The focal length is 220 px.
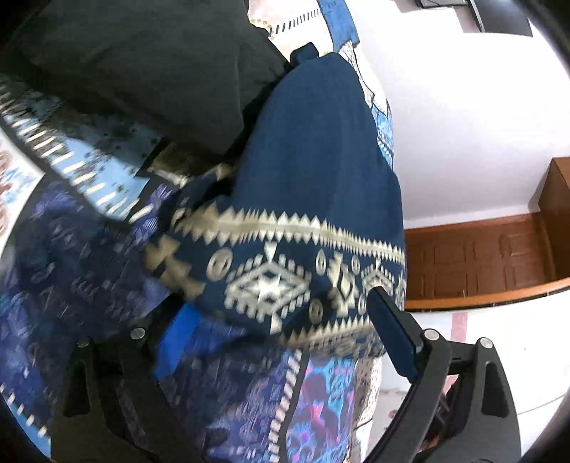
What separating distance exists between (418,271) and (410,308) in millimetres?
806

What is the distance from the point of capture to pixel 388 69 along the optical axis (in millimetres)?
860

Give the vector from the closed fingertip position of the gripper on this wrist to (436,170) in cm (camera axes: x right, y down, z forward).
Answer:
(117.1, -49.2, 122.1)

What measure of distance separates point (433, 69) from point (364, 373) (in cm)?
138.5

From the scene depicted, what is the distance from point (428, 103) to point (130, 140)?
1.449 m

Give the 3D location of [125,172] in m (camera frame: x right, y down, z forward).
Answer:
(-0.089, -0.032, 0.095)

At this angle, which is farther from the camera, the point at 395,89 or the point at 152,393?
the point at 395,89

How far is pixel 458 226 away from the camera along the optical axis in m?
1.638

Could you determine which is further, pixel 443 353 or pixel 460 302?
pixel 460 302

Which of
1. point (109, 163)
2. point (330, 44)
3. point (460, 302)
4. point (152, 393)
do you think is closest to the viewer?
point (152, 393)

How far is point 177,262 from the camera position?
81 millimetres

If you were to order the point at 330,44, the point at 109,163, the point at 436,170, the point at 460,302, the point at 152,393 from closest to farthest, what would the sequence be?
the point at 152,393, the point at 109,163, the point at 330,44, the point at 460,302, the point at 436,170

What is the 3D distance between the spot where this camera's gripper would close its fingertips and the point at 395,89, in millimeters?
1342

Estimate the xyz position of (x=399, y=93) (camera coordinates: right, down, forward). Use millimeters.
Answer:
(668, -796, 967)

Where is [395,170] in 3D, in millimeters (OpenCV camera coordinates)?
(858, -461, 1510)

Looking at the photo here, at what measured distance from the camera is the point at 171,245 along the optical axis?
8.2cm

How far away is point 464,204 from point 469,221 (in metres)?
0.206

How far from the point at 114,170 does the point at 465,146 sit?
175.7 centimetres

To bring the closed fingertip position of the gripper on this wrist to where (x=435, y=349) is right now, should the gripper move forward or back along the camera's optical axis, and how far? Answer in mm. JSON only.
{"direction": "back", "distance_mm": 75}

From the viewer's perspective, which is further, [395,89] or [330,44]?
[395,89]

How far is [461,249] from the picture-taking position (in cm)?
152.3

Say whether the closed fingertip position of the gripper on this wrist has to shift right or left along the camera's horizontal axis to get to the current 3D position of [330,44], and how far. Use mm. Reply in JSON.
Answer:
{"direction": "right", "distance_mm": 76}

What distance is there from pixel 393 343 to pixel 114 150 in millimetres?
169

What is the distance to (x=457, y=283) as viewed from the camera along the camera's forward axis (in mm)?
1412

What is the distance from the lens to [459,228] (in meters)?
1.629

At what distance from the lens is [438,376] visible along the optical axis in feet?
0.144

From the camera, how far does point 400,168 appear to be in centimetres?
147.0
